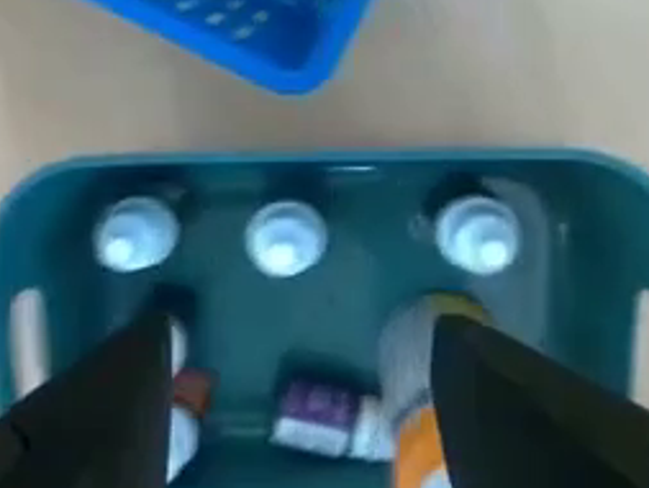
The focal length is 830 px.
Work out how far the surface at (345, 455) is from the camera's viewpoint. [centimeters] 24
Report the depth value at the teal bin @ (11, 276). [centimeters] 19
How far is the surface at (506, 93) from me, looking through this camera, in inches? 9
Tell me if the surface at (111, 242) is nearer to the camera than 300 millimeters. Yes.
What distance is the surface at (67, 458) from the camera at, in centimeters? 7
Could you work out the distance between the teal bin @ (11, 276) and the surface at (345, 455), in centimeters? 10
